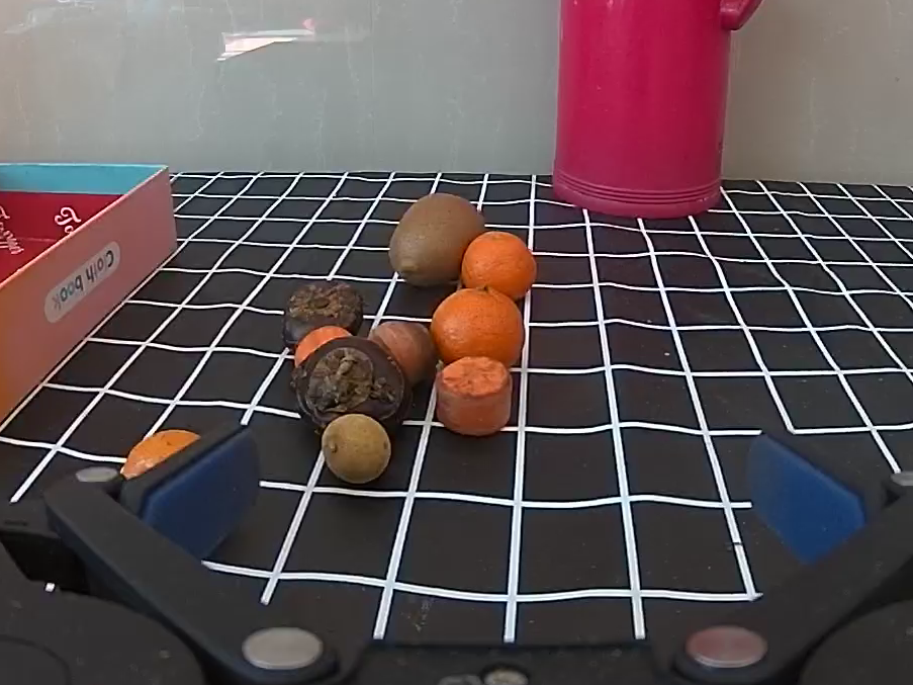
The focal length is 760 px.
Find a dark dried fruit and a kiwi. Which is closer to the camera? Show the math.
Dark dried fruit: pixel (313, 304), depth ≈ 35.3 cm
Kiwi: pixel (432, 240), depth ≈ 40.9 cm
Compare the depths: 35.3 < 40.9
Answer: dark dried fruit
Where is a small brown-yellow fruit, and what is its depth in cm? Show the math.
Position in the image: (353, 441)
Edges: (356, 414), (356, 483)
Size in pixels = 483 − 414 = 69 px
Real size ≈ 2.5 cm
Distance from the camera = focal length × real size ÷ size in pixels = 760 × 2.5 ÷ 69 = 27.5 cm
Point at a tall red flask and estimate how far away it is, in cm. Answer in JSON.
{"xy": [651, 7], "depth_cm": 49.4}
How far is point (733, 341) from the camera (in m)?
0.370
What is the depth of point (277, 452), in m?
0.282
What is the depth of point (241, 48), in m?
0.629
